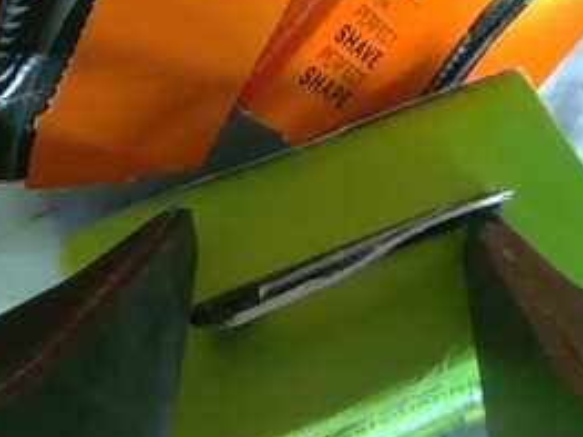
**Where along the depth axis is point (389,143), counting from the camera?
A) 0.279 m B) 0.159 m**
B) 0.159 m

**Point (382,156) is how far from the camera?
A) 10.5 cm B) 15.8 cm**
B) 15.8 cm

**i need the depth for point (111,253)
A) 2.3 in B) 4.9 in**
B) 4.9 in

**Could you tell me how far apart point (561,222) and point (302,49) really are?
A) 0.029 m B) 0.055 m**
B) 0.055 m

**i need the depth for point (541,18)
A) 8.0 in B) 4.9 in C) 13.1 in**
A) 8.0 in

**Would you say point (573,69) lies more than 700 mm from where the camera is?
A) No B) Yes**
A) No

